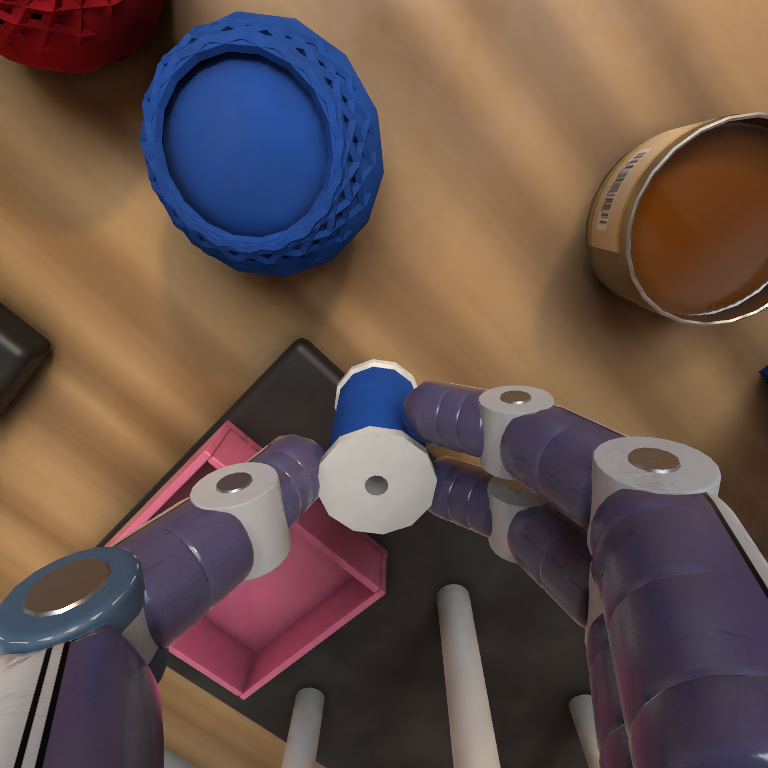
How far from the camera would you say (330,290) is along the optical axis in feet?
0.723

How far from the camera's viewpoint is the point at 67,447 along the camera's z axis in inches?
10.02

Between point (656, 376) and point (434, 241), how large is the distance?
0.127 meters

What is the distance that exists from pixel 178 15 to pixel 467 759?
0.307 metres

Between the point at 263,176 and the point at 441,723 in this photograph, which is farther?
the point at 441,723

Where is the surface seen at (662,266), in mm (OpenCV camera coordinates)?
(108, -46, 184)

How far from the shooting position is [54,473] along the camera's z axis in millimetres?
261

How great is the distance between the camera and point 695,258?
0.183 meters

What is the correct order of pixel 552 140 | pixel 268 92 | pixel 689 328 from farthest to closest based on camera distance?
pixel 689 328
pixel 552 140
pixel 268 92

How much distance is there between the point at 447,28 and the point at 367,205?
8.1 cm

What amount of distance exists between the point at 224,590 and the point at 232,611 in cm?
21.0

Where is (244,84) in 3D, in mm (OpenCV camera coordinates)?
(-41, -87, 138)

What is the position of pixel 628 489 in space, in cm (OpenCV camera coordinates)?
(3.6, 1.5, 7.0)

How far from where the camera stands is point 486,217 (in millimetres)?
207

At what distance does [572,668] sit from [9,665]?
30.7 cm

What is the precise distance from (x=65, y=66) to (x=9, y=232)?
0.093 meters

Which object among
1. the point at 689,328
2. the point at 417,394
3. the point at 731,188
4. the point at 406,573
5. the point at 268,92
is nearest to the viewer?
the point at 417,394

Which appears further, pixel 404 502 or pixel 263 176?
pixel 263 176

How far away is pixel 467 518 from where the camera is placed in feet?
0.385

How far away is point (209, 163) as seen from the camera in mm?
145

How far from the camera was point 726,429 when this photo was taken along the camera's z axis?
0.241 metres

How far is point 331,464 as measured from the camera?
0.377ft

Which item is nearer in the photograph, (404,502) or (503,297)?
(404,502)
